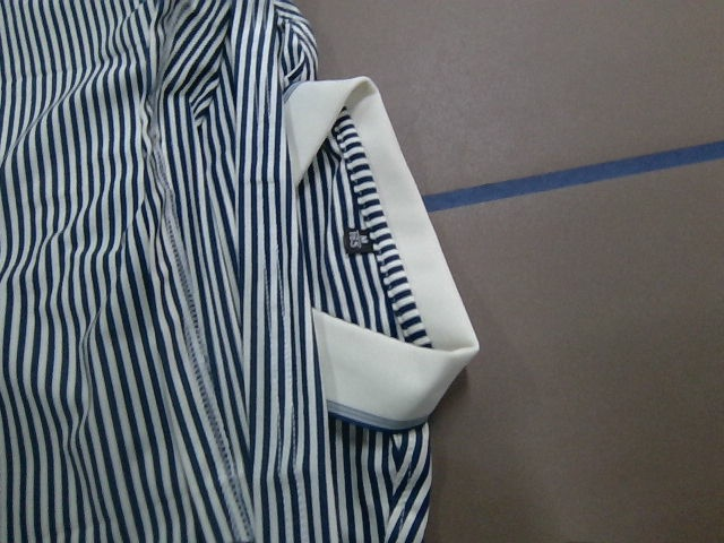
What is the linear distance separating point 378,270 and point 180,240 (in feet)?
0.323

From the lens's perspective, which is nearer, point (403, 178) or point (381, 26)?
point (403, 178)

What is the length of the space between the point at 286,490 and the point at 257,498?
0.013 metres

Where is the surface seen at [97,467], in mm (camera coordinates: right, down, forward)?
(-113, 84, 222)

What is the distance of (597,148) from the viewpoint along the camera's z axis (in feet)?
0.906

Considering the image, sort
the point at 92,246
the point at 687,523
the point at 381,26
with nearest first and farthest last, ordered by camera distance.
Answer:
the point at 687,523
the point at 92,246
the point at 381,26

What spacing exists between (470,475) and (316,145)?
0.577 ft

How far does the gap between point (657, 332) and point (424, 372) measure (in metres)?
0.110

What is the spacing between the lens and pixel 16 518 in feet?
0.724

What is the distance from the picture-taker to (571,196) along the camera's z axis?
26.7 centimetres

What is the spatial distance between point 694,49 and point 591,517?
0.852 ft

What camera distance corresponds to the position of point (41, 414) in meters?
0.234

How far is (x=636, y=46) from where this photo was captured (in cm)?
29.9

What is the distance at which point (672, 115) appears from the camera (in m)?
0.281

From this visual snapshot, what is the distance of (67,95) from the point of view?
29.3cm

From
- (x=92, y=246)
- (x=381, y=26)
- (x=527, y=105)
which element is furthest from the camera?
(x=381, y=26)

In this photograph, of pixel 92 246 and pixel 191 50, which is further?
pixel 191 50

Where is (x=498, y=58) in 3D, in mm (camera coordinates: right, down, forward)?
(78, -122, 302)

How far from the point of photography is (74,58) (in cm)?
31.1

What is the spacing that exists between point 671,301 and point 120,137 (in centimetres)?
29.0

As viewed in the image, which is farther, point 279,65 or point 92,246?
point 279,65

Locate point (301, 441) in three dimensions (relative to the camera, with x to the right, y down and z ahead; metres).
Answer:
(-0.026, 0.073, 0.221)

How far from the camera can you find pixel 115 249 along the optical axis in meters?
0.258
